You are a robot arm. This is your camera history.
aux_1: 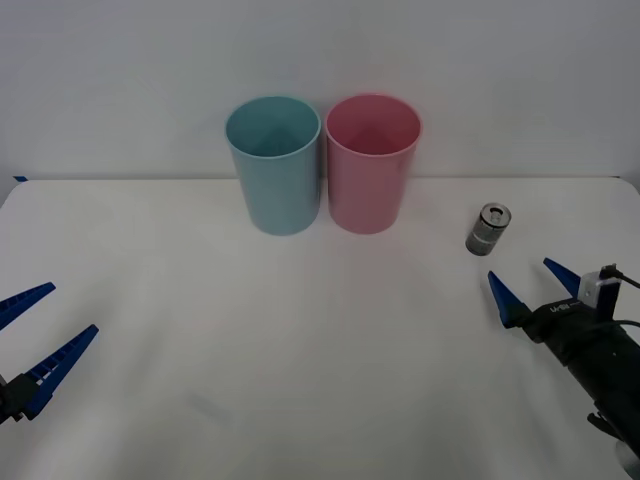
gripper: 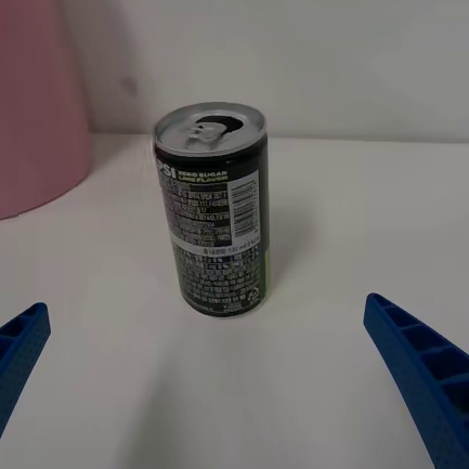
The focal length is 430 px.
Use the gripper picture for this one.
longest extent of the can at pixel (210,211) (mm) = 112
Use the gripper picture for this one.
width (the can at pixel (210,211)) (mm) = 50
